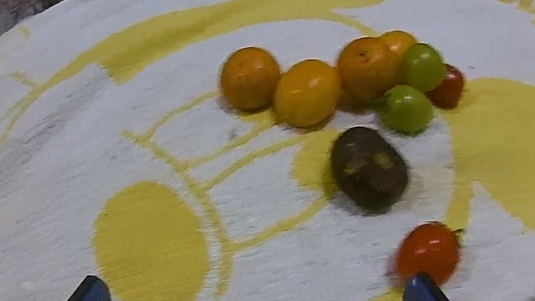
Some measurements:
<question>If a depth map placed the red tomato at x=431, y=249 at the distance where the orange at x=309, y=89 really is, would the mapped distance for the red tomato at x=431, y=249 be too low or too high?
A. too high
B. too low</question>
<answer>A</answer>
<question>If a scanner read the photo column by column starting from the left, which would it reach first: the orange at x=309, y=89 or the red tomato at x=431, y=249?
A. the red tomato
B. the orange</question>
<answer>B</answer>
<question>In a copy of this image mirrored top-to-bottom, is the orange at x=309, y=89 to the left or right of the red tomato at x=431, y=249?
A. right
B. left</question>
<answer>B</answer>
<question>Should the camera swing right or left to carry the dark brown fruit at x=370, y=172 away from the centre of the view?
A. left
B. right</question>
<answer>A</answer>
